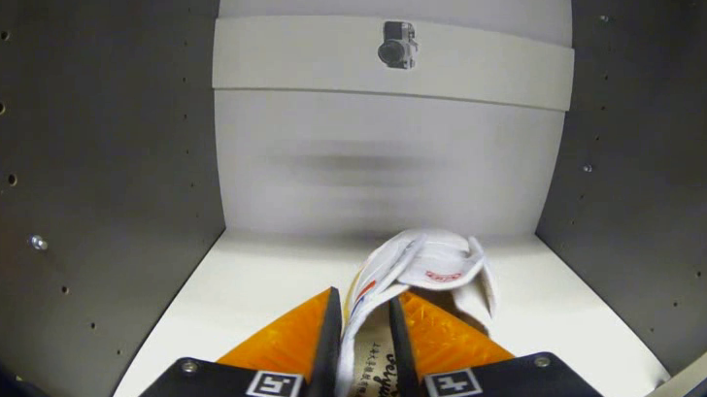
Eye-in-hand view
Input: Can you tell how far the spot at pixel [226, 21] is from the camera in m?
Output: 0.221m
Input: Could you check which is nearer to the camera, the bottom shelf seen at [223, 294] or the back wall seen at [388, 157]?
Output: the bottom shelf
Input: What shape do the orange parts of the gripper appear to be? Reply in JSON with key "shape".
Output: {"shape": "triangular"}
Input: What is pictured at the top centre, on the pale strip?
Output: a camera
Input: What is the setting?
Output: inside a shelf compartment
